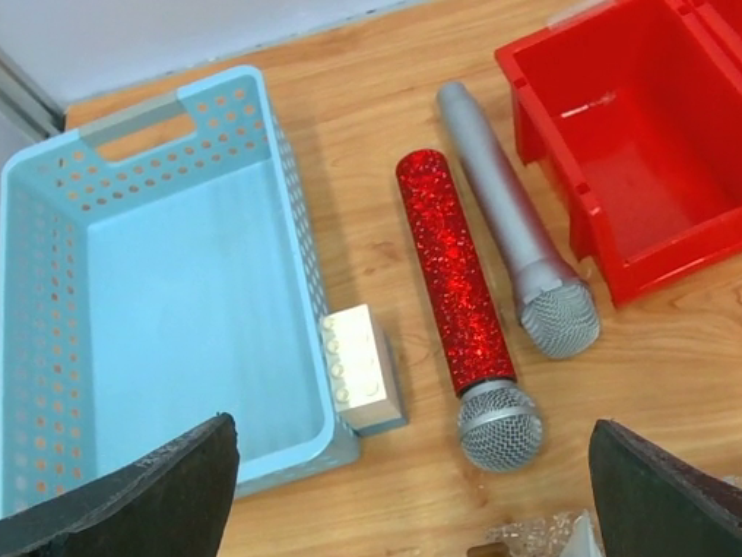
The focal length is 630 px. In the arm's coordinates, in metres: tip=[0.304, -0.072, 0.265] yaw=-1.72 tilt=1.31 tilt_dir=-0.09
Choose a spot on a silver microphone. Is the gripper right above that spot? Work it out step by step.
Silver microphone: pixel (555, 306)
Spot straight below the gripper: (495, 537)
Gap right in the image ≈ 0.039 m
Gap up in the image ≈ 0.136 m
Image right, in the arm's axes = (cos(yaw), sin(yaw)) = (cos(-1.72), sin(-1.72)) = (-0.149, -0.989)
Image up, in the arm's axes = (-sin(yaw), cos(yaw)) = (0.989, -0.149)
Move = gap right × image right + gap up × image up = 0.039 × (-0.149, -0.989) + 0.136 × (0.989, -0.149) = (0.129, -0.059) m
New position = tip + move = (0.304, -0.072) + (0.129, -0.059) = (0.433, -0.131) m
Distance to move = √(0.129² + (-0.059)²) = 0.142 m
Lined up (within 0.02 m)? 0.142 ≥ 0.02, so no
